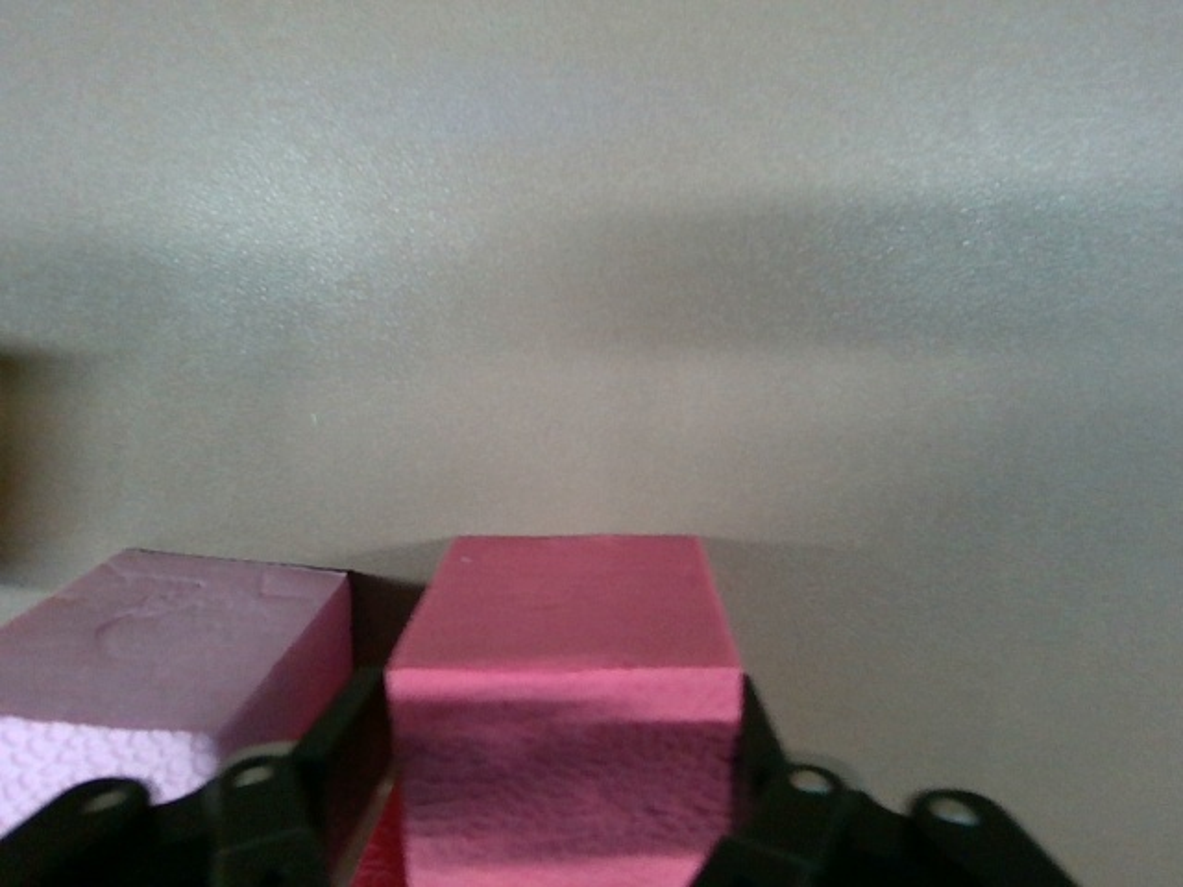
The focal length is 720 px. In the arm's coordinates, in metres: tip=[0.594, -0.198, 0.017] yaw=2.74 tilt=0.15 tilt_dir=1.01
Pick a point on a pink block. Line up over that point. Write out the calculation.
Pink block: pixel (555, 723)
Spot straight below the gripper: (552, 722)
Offset right in the image ≈ 0.005 m
Offset up in the image ≈ 0.027 m
Image right, in the arm's axes = (cos(yaw), sin(yaw)) = (cos(2.74), sin(2.74)) = (-0.920, 0.391)
Image up, in the arm's axes = (-sin(yaw), cos(yaw)) = (-0.391, -0.920)
Move = offset right * image right + offset up * image up = 0.005 * (-0.920, 0.391) + 0.027 * (-0.391, -0.920) = (-0.015, -0.023) m
Target = tip + move = (0.594, -0.198) + (-0.015, -0.023) = (0.579, -0.221) m
Distance to move = sqrt((-0.015)^2 + (-0.023)^2) = 0.027 m
Lined up to begin with (within 0.02 m)? 0.027 >= 0.02, so no
